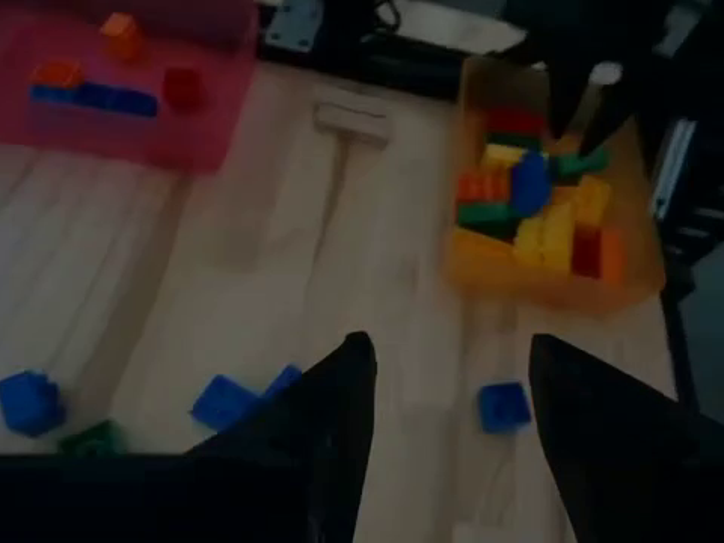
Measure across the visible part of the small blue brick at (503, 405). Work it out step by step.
Actual size ≈ 3.7 cm
Opposite edges: (499, 383), (508, 432)
Size in the image = √((508 - 499)² + (432 - 383)²) = 50 px
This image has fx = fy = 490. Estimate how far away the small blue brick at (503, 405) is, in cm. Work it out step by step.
Depth = focal length × actual size / size in the image = 490 × 3.7 / 50 = 36.3 cm
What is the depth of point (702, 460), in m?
0.057
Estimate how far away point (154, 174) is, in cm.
44.0
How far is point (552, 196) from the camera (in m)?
0.464
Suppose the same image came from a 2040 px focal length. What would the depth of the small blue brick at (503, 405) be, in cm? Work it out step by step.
Depth = focal length × actual size / size in the image = 2040 × 3.7 / 50 = 151.0 cm
